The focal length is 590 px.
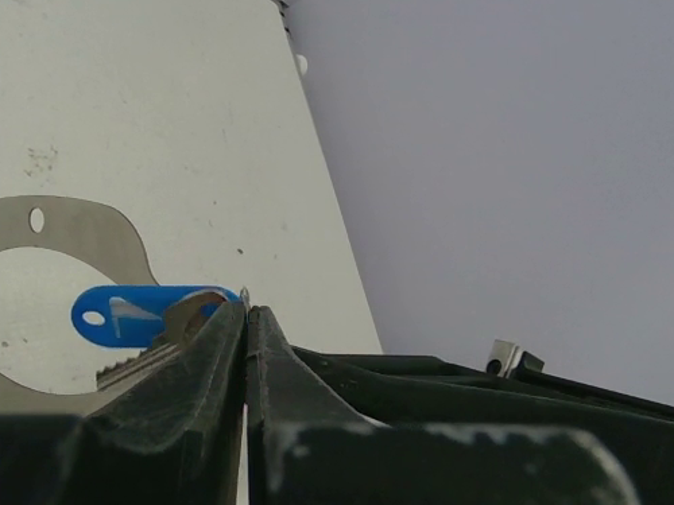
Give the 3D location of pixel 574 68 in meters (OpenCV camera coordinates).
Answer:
(0.313, -0.246, 0.812)

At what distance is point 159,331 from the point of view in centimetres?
16.5

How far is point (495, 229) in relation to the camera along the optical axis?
0.85 m

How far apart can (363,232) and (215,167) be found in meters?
0.37

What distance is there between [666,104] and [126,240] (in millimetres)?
680

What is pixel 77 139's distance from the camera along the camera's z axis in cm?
43.2

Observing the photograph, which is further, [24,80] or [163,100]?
[163,100]

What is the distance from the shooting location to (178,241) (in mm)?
506

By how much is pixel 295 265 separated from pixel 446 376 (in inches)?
19.66

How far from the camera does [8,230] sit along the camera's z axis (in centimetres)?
35.0

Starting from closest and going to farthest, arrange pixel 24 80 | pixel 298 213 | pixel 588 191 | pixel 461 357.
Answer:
1. pixel 24 80
2. pixel 298 213
3. pixel 588 191
4. pixel 461 357

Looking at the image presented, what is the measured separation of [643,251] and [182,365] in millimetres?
790

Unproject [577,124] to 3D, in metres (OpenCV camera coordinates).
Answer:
(0.315, -0.169, 0.809)

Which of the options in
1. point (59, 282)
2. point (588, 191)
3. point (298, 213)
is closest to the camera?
point (59, 282)

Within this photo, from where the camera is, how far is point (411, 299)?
89.3cm

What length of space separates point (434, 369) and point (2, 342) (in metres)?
0.26

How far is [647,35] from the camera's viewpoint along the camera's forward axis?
77.9 centimetres

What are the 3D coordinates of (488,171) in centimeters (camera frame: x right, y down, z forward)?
(21.1, -11.4, 85.5)

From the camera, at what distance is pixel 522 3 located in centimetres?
84.3

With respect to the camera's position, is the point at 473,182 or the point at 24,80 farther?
the point at 473,182

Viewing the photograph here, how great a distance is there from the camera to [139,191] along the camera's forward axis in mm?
479

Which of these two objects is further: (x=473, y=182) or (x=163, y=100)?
(x=473, y=182)

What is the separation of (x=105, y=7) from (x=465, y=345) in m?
0.64
